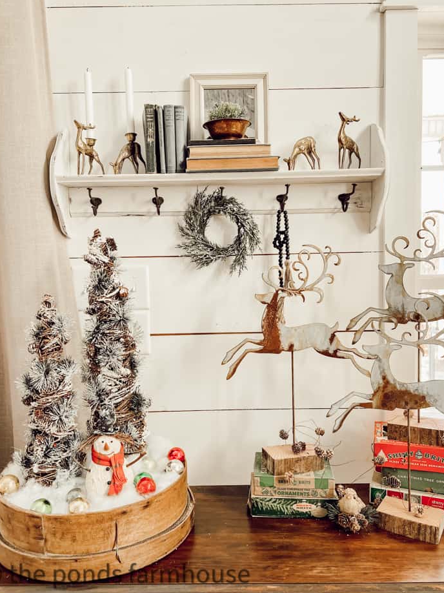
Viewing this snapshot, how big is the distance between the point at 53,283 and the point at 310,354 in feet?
2.42

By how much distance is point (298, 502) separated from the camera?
123 centimetres

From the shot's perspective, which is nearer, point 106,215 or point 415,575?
point 415,575

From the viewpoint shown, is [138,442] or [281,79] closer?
[138,442]

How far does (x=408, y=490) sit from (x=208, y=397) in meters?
0.59

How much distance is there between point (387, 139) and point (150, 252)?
2.41 feet

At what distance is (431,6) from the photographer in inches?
55.3

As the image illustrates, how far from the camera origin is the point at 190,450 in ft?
5.03

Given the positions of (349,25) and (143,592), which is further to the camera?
(349,25)

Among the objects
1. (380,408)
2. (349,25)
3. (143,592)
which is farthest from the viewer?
(349,25)

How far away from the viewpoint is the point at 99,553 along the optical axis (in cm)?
101

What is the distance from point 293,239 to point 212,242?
233mm

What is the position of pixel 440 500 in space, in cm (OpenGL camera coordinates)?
(52, -48, -122)

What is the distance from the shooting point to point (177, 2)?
142cm

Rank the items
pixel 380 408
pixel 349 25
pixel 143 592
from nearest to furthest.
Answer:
pixel 143 592, pixel 380 408, pixel 349 25

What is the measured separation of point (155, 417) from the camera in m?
1.52

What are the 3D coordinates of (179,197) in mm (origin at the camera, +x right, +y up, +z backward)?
(-120, 279, -1471)

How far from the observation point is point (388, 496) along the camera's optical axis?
1240mm

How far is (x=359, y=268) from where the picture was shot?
1.49 meters

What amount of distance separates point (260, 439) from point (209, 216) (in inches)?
26.2

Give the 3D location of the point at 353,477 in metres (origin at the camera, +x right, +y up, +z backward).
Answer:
(0.39, -0.53, -1.52)

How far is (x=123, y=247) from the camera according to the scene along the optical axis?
1.49m

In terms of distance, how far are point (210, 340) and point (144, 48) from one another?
83 centimetres
